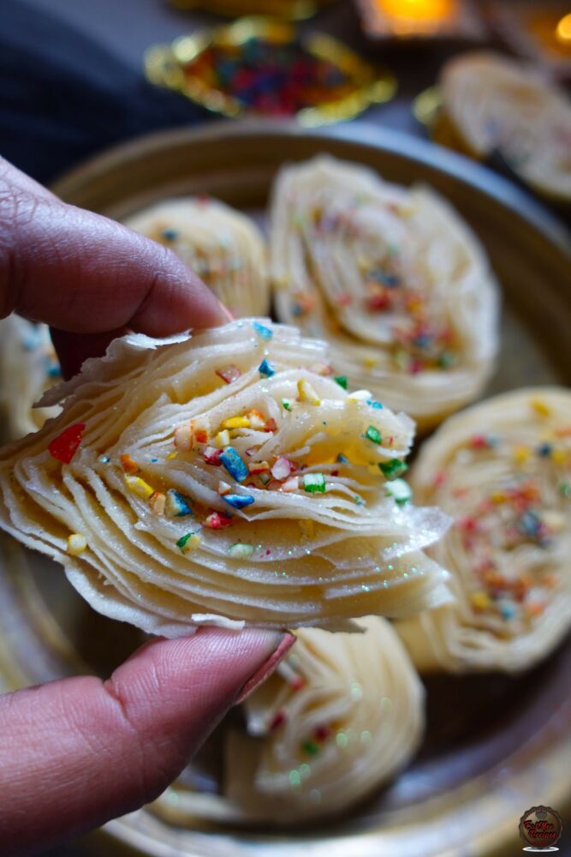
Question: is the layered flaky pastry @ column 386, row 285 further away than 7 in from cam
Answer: yes

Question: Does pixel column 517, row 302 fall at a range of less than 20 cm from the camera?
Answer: no

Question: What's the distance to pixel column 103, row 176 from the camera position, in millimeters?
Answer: 237 mm

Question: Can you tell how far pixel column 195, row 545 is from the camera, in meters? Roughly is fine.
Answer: 0.15 m

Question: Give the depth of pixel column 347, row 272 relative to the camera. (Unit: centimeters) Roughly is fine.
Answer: 24 cm

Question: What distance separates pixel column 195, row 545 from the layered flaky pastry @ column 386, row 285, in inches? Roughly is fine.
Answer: 4 in

